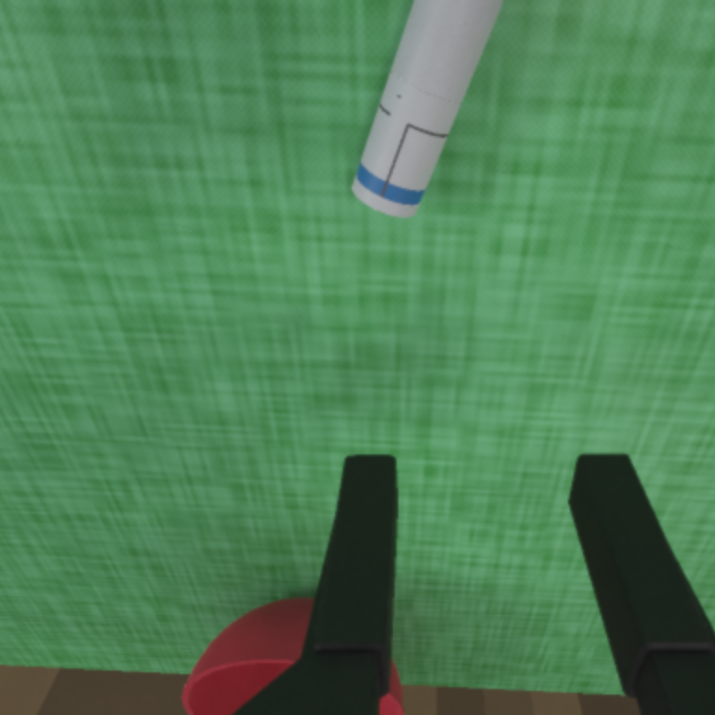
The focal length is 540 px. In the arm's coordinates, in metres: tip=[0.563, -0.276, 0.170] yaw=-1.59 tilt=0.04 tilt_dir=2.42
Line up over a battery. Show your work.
Battery: at (421, 101)
Spot straight below the gripper: (461, 232)
Offset right in the picture ≈ -0.013 m
Offset up in the picture ≈ 0.045 m
Picture right, in the arm's axes = (cos(yaw), sin(yaw)) = (cos(-1.59), sin(-1.59)) = (-0.019, -1.000)
Picture up, in the arm's axes = (-sin(yaw), cos(yaw)) = (1.000, -0.019)
Move = offset right · picture right + offset up · picture up = -0.013 · (-0.019, -1.000) + 0.045 · (1.000, -0.019) = (0.045, 0.012) m
New position = tip + move = (0.563, -0.276) + (0.045, 0.012) = (0.608, -0.264) m
Length of the move = √(0.045² + 0.012²) = 0.047 m
Lined up before moving (within 0.02 m)? 0.047 ≥ 0.02, so no
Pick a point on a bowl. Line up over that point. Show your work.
Bowl: at (259, 643)
Spot straight below the gripper: (461, 232)
Offset right in the picture ≈ -0.094 m
Offset up in the picture ≈ -0.196 m
Picture right, in the arm's axes = (cos(yaw), sin(yaw)) = (cos(-1.59), sin(-1.59)) = (-0.019, -1.000)
Picture up, in the arm's axes = (-sin(yaw), cos(yaw)) = (1.000, -0.019)
Move = offset right · picture right + offset up · picture up = -0.094 · (-0.019, -1.000) + (-0.196) · (1.000, -0.019) = (-0.194, 0.098) m
New position = tip + move = (0.563, -0.276) + (-0.194, 0.098) = (0.369, -0.178) m
Length of the move = √((-0.194)² + 0.098²) = 0.217 m
Lined up before moving (within 0.02 m)? 0.217 ≥ 0.02, so no
